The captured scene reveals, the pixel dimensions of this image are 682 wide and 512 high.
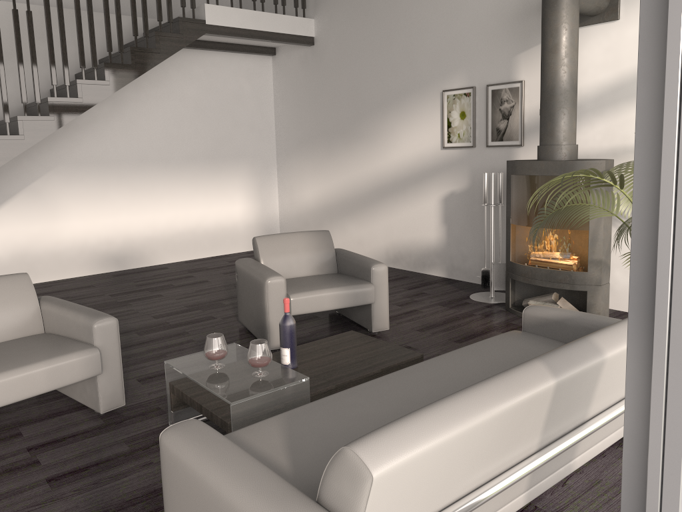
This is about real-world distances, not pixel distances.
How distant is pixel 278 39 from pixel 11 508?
5916mm

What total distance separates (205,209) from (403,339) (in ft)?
14.2

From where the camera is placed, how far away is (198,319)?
4.92 m

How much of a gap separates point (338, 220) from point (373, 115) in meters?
1.45

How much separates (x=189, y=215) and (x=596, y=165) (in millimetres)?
5140

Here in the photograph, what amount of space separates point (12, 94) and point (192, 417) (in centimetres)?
484

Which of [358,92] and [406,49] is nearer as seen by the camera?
[406,49]

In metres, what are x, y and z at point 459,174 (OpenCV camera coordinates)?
(1.19, -0.59, 5.91)

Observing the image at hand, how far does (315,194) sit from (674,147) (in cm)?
665

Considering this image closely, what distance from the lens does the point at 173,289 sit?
608cm

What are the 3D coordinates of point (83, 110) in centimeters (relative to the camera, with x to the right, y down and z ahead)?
(-253, -120, 579)

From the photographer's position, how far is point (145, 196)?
727cm

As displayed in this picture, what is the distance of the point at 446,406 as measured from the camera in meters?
1.50

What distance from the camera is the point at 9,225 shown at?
635cm

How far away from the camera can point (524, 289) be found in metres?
4.99

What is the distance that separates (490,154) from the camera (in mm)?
5603

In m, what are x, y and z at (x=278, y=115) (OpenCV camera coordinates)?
(-0.88, -1.65, 8.28)

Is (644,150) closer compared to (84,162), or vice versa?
(644,150)

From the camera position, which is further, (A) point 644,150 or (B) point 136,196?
(B) point 136,196

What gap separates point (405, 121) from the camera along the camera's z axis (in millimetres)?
6407

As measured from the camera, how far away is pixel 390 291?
5682 mm

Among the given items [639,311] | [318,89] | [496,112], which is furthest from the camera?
[318,89]

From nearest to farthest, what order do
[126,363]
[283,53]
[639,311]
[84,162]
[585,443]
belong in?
[639,311], [585,443], [126,363], [84,162], [283,53]
